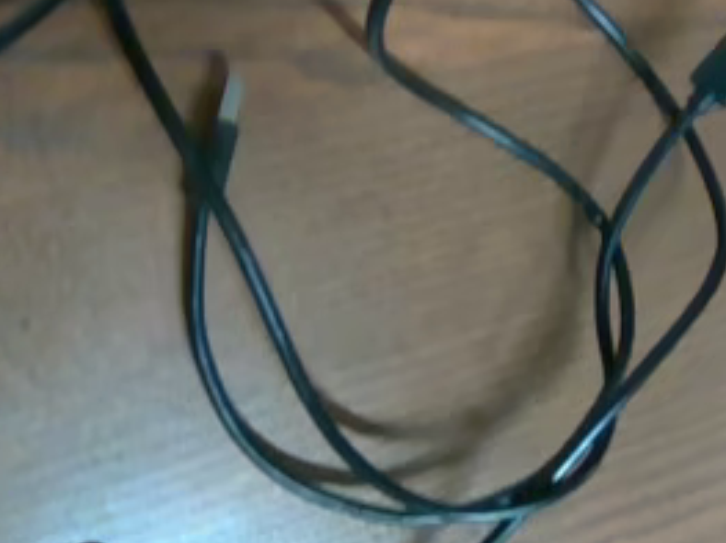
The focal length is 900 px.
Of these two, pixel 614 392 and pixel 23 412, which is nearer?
pixel 23 412

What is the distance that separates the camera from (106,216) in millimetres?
238

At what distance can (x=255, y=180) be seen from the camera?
251 millimetres

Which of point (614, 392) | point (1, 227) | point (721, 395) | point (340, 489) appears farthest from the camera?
point (721, 395)

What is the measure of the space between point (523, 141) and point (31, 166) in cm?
13.9

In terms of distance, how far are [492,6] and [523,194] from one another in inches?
2.31

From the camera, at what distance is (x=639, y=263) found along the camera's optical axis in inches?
11.47

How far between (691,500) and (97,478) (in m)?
0.192

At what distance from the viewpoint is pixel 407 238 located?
26.5cm

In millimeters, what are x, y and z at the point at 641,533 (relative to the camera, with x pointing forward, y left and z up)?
(290, -93, -88)

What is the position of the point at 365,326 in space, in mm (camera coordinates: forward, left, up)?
(260, -2, -16)

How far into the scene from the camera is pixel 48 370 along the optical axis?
0.233 meters

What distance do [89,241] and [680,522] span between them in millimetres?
209

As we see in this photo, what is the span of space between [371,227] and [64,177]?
0.082 metres

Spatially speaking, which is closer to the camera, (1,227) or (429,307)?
(1,227)

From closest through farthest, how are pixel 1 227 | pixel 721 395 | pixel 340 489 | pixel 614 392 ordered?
1. pixel 1 227
2. pixel 340 489
3. pixel 614 392
4. pixel 721 395

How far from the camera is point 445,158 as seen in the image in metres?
0.269

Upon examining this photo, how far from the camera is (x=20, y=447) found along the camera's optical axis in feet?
0.757

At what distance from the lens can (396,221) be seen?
264mm

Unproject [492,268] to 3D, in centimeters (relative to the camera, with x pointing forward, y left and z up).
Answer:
(27.4, -4.0, 0.1)

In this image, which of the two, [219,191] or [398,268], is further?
[398,268]

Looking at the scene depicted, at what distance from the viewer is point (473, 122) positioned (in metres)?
0.270
